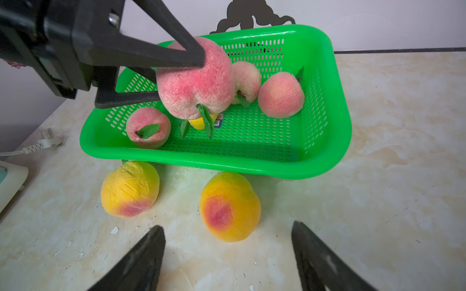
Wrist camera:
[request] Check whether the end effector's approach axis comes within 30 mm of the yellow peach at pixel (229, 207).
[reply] No
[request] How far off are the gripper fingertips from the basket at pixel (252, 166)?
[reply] 82 mm
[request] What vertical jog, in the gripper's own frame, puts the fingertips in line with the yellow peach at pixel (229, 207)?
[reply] Down 54 mm
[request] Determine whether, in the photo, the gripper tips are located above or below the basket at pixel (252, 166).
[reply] Below
